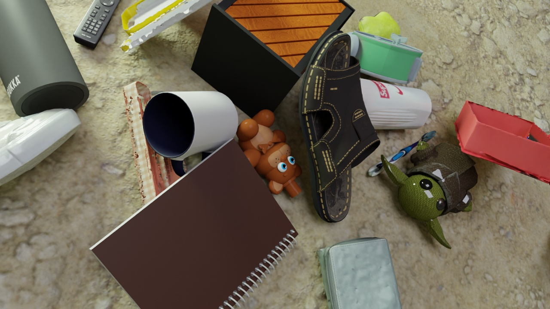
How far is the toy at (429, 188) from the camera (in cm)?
64.7
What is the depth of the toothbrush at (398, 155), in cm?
68.8
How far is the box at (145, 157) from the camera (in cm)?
51.5
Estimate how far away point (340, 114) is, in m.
0.495
